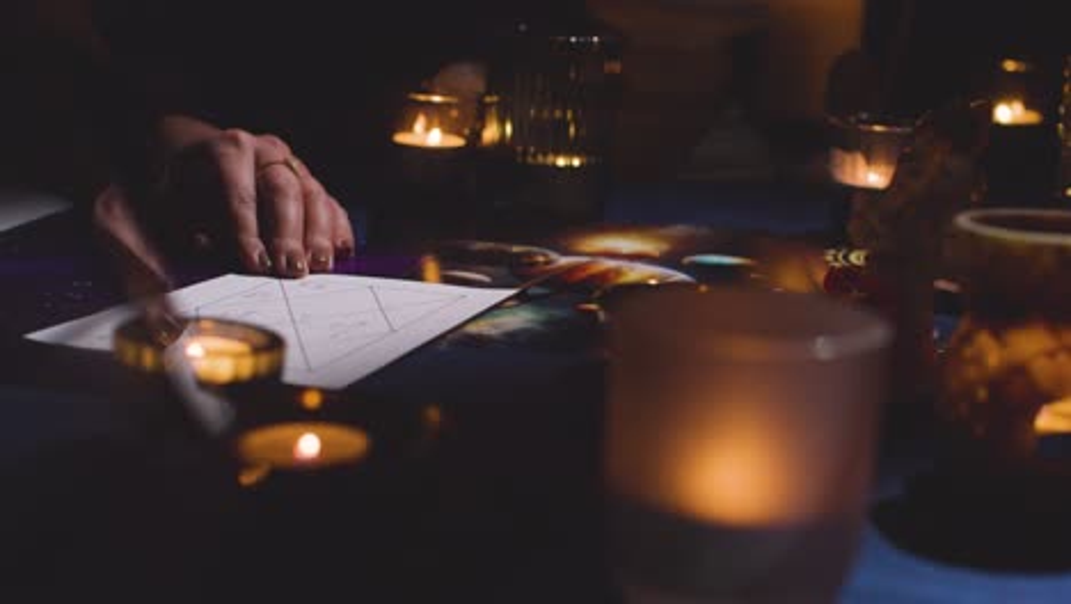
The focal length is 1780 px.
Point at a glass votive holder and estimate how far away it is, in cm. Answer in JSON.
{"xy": [866, 149], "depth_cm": 113.1}
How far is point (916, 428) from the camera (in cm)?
79.0
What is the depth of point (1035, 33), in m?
1.470
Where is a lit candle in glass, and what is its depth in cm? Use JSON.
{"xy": [207, 351], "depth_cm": 68.0}
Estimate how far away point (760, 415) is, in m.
0.592
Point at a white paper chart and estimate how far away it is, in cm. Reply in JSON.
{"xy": [312, 321], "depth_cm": 89.3}
